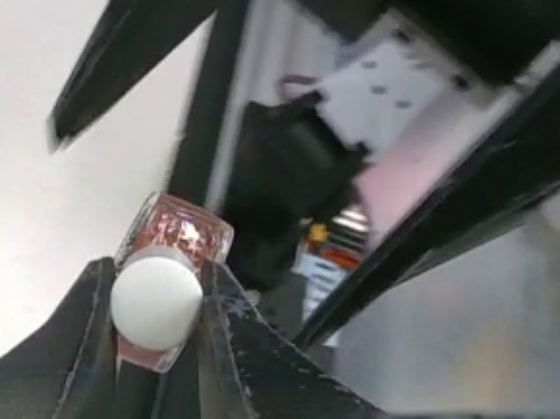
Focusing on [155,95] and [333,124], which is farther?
[155,95]

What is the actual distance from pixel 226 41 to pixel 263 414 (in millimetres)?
661

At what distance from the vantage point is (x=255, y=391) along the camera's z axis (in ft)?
0.277

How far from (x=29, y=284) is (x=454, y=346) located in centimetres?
36.5

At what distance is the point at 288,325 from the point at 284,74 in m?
0.247

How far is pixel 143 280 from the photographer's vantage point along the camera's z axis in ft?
0.399

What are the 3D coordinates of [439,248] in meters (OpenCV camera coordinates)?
(0.034, 0.008, 0.173)

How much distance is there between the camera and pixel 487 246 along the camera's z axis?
0.742 m

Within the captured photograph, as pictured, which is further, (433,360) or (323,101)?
(433,360)

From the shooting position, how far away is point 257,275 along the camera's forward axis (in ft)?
2.010

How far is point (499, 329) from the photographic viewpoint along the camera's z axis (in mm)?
709

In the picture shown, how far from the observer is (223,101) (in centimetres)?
68.2

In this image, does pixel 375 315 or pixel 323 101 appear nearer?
pixel 323 101

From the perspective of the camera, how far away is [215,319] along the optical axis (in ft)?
0.361

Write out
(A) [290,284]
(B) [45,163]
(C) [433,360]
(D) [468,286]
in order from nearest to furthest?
(B) [45,163]
(A) [290,284]
(C) [433,360]
(D) [468,286]

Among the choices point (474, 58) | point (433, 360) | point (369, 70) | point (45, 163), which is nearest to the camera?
point (474, 58)

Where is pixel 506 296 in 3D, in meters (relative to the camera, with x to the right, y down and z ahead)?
(0.203, 0.078, 0.727)

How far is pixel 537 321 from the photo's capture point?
0.729 meters

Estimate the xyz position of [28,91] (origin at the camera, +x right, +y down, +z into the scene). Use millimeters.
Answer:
(-208, -97, 602)

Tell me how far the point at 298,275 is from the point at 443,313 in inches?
5.69

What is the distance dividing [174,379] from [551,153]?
1.448ft

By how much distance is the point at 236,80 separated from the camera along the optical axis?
698 millimetres

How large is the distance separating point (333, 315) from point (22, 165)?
0.445 meters
